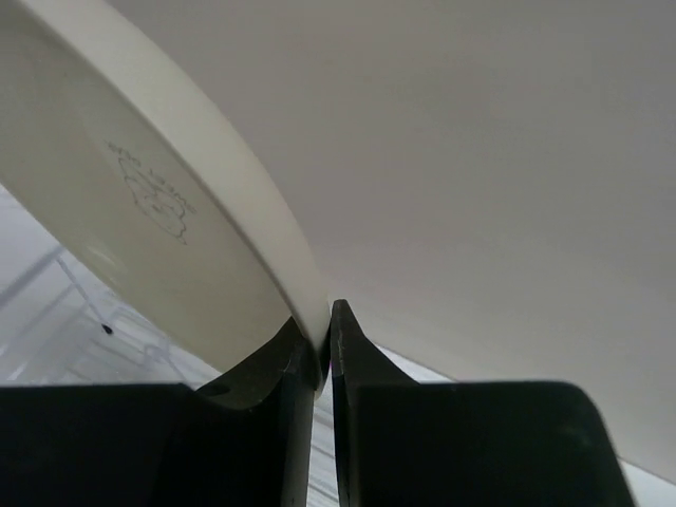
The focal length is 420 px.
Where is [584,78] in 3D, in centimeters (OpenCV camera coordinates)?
(11.8, -8.6, 19.9)

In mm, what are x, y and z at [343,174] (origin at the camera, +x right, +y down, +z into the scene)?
(3, -58, 300)

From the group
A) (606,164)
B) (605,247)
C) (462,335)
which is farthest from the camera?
(462,335)

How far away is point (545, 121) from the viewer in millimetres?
221

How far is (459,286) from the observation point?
336 mm

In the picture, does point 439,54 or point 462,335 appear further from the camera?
point 462,335

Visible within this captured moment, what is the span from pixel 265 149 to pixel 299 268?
0.746 feet

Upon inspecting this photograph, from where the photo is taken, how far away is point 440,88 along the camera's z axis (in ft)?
0.753

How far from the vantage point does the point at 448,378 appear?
44.0cm

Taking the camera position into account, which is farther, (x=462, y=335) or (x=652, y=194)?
(x=462, y=335)

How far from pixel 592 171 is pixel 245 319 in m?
0.202

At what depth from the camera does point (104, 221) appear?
0.191 m

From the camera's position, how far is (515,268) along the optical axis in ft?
0.985

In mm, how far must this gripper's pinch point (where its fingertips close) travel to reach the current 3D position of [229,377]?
69

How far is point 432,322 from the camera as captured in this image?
1.255 ft

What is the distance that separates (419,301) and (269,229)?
29.1cm

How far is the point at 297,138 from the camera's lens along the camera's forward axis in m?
0.293

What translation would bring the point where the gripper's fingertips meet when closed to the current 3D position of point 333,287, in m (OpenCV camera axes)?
(-0.001, 0.011, 0.255)

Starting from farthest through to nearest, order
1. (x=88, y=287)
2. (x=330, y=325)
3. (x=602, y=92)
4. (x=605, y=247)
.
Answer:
(x=88, y=287) → (x=605, y=247) → (x=602, y=92) → (x=330, y=325)

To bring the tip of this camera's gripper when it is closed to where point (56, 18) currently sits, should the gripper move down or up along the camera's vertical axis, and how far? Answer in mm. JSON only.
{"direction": "up", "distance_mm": 59}

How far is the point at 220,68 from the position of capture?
276 mm

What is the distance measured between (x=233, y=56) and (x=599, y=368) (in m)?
0.364

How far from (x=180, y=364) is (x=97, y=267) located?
20.8 cm

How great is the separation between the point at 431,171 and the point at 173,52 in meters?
0.193

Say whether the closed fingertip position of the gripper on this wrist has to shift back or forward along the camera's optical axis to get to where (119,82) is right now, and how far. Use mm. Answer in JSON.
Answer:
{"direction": "back", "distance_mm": 78}

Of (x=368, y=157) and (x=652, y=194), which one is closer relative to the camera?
(x=652, y=194)

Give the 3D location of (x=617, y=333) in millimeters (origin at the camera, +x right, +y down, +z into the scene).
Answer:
(205, 57, 306)
